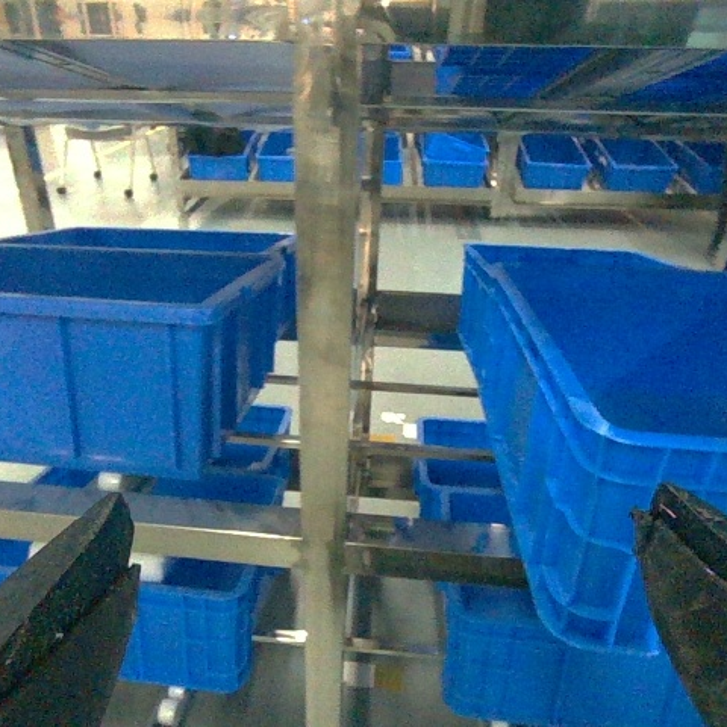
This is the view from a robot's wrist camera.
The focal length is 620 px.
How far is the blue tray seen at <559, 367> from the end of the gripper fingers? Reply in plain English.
Straight-line range from the fingertips to the blue tray seen at <559, 367>: 35.9 centimetres.
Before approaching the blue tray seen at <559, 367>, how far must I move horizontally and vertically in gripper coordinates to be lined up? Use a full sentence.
In gripper coordinates, pointing the fingers straight at the blue tray seen at <559, 367> calls for a shift of 14.8 centimetres right and 14.1 centimetres down.
